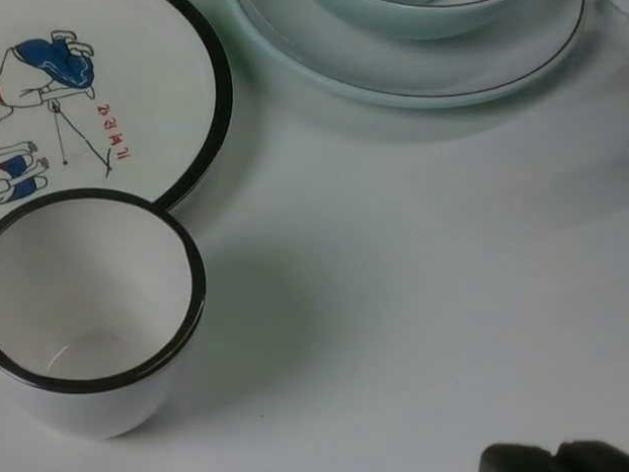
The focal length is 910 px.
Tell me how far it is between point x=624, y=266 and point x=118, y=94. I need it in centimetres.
23.7 cm
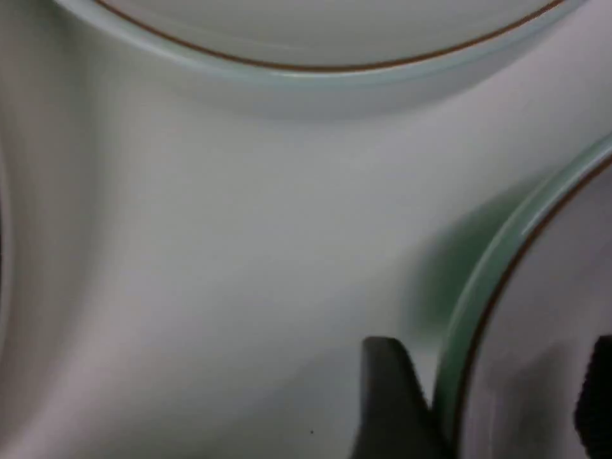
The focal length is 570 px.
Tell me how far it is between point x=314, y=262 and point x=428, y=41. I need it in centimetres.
5.5 cm
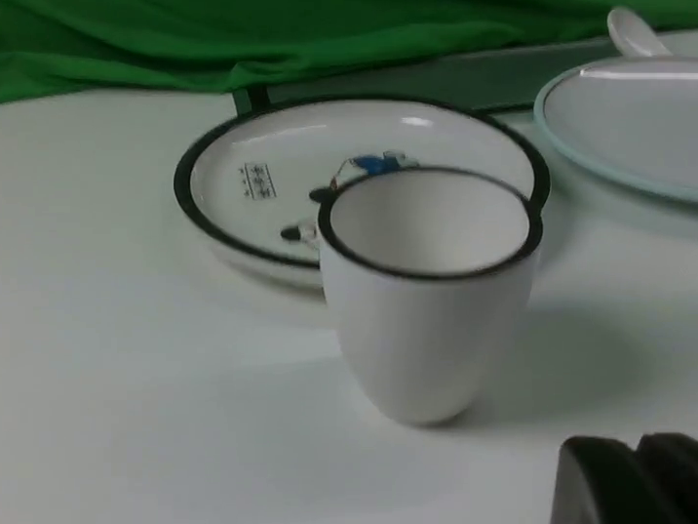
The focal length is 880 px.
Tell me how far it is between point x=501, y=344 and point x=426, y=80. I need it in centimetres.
33.0 cm
